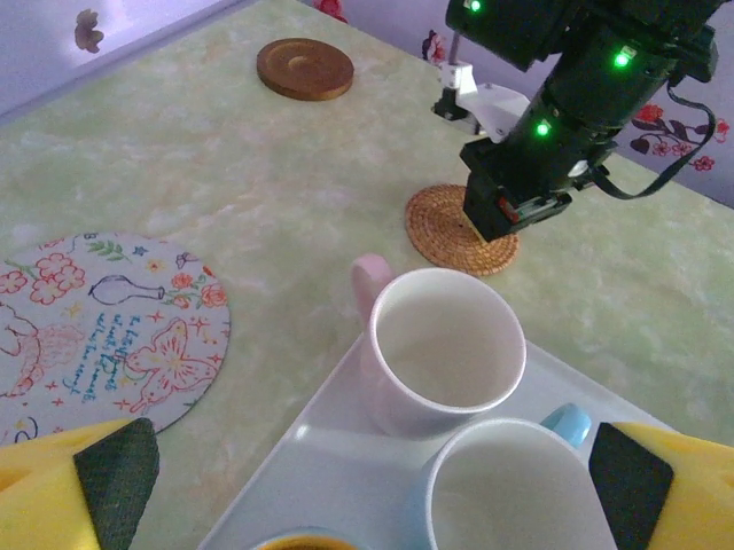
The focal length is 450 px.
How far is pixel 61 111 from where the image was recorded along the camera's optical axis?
1.384 feet

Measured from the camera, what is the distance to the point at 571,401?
328 millimetres

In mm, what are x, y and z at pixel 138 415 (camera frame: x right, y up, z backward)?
(-143, -88, -280)

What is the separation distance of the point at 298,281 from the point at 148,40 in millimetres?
381

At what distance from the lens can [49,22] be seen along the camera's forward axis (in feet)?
1.40

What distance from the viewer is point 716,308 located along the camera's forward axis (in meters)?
0.41

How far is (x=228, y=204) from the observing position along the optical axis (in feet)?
1.28

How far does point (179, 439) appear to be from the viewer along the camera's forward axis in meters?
0.28

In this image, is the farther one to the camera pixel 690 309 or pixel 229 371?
pixel 690 309

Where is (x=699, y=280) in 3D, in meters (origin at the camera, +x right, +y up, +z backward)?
(0.319, -0.005, -0.428)

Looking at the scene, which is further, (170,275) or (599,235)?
(599,235)

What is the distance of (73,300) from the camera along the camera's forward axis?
316 millimetres

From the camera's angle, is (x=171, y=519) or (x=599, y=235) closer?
(x=171, y=519)

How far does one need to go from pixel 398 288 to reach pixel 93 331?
8.49 inches

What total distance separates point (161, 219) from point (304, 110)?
199mm

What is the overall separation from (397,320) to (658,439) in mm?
195

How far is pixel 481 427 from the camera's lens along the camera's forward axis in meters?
0.20

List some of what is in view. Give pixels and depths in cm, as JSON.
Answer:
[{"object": "pink-handled cup", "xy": [442, 344], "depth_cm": 29.3}, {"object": "blue-handled cup", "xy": [516, 493], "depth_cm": 23.6}]
